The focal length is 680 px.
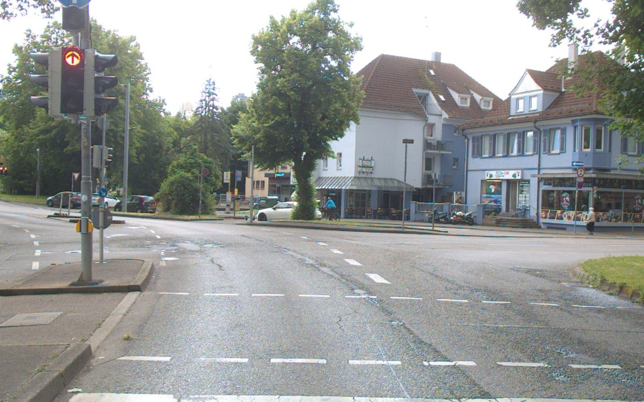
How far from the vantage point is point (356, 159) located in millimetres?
56447

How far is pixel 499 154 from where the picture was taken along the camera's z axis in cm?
5120

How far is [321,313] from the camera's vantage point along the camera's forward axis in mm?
8720

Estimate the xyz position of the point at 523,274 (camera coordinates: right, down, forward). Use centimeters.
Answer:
(440, 152, 1475)

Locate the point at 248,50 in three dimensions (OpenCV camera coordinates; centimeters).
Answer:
(-381, -747, 3555)

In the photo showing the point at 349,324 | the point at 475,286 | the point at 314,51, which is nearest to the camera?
the point at 349,324

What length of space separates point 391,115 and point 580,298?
155 ft

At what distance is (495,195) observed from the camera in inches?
2029

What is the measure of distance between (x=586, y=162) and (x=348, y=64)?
51.2 feet

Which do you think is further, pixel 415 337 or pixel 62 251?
pixel 62 251

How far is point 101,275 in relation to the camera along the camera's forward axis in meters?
11.6

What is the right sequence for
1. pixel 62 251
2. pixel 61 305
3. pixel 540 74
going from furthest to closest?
pixel 540 74, pixel 62 251, pixel 61 305

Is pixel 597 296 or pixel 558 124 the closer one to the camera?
pixel 597 296

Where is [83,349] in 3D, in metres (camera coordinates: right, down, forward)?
(-2.07, 1.24, 6.05)

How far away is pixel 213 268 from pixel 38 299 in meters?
4.54

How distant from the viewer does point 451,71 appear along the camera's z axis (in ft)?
217

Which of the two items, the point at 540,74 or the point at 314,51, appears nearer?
the point at 314,51

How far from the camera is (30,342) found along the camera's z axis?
22.5 feet

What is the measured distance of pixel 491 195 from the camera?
2048 inches

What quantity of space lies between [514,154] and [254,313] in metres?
43.7

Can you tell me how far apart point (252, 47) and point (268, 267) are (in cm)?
2332

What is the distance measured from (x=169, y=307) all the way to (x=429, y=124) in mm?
53088

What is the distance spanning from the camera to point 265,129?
37.1m
